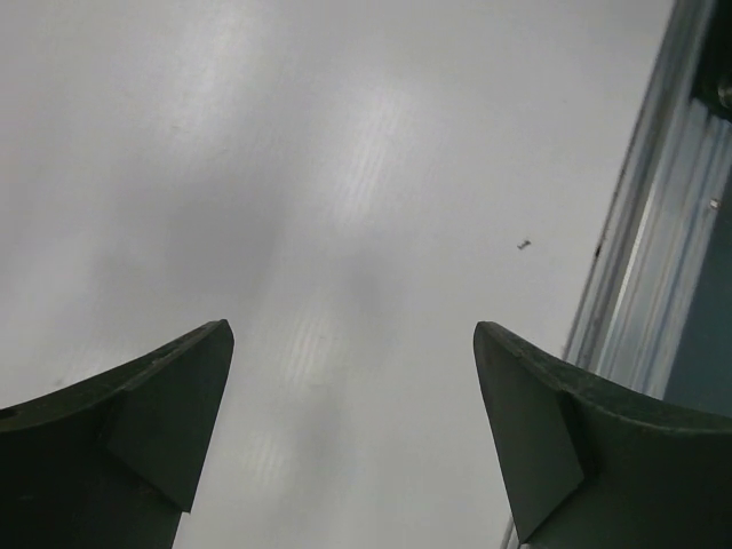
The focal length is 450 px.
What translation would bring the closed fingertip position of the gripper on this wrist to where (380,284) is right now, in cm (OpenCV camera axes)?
(1.3, -1.4, 13.5)

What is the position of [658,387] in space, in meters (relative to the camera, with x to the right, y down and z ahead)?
(0.260, 0.095, 0.398)

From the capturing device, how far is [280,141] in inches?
10.05

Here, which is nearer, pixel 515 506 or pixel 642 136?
pixel 515 506

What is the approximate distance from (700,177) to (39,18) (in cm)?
50.1

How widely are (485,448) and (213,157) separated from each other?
0.268m

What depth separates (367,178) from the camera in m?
0.277

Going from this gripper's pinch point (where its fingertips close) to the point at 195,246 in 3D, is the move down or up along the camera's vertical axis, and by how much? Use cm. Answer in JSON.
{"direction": "up", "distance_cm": 3.5}

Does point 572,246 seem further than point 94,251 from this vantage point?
Yes

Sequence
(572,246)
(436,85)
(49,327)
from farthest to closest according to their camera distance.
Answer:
1. (572,246)
2. (436,85)
3. (49,327)

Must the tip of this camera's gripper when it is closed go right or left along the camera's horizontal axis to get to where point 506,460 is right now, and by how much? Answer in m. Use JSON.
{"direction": "right", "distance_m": 0.042}

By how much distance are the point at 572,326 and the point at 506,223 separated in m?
0.105

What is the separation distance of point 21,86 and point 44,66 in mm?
14

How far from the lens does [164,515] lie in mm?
102

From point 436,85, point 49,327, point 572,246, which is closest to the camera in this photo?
point 49,327

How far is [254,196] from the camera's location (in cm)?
25.1

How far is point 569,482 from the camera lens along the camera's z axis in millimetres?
81

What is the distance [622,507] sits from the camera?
0.065m

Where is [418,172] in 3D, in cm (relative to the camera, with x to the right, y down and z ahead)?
(3.2, -7.1, 29.1)

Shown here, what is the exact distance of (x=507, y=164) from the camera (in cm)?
31.9

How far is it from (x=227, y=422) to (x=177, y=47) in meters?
0.204

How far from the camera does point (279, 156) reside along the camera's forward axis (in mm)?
255

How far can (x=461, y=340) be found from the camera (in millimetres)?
312

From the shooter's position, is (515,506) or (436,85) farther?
(436,85)

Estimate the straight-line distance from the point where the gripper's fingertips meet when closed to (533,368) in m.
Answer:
0.066

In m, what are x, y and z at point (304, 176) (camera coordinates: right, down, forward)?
(-0.038, -0.061, 0.262)

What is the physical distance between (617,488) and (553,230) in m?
0.302
